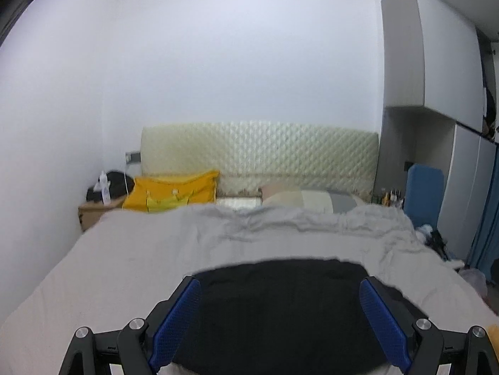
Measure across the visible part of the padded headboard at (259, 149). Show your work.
Physical span ≈ 45.8 cm
Endpoints: (259, 188), (260, 121)
Span in pixels = √((260 − 259)² + (188 − 121)²) = 67 px
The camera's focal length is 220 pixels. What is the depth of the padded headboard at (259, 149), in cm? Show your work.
Distance from the camera = focal length × physical span ÷ span in pixels = 220 × 45.8 ÷ 67 = 150.4 cm
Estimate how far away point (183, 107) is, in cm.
131.5
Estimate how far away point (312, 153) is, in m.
1.46
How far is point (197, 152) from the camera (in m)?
1.38
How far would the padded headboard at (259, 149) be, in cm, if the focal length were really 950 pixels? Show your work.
Distance from the camera = focal length × physical span ÷ span in pixels = 950 × 45.8 ÷ 67 = 649.4 cm
